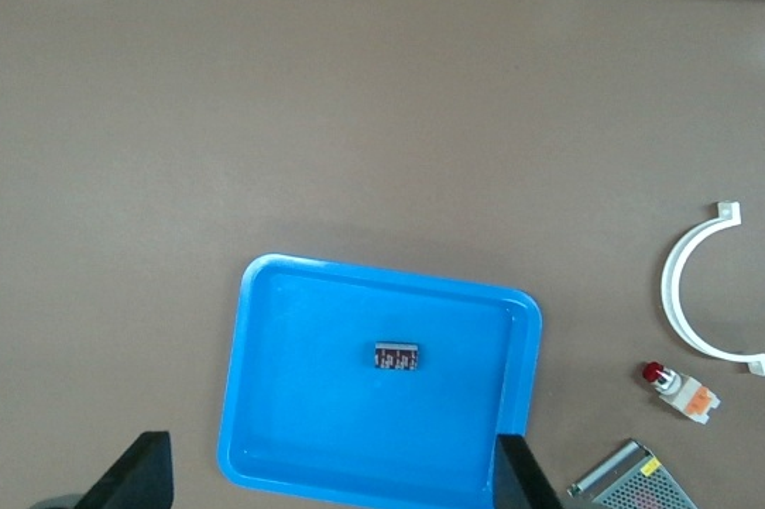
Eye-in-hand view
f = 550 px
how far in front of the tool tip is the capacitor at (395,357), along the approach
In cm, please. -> 43.7 cm
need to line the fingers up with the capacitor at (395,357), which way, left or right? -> right
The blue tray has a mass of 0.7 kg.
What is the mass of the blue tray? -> 0.7 kg
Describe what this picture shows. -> A blue tray holding a small dark cylindrical part sits on a brownish-grey surface, with a white curved piece, a small part with a red tip and a perforated metal box to its right, and two dark gripper fingers at the bottom edge.
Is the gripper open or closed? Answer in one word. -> Open
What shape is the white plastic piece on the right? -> A curved C-shaped arc
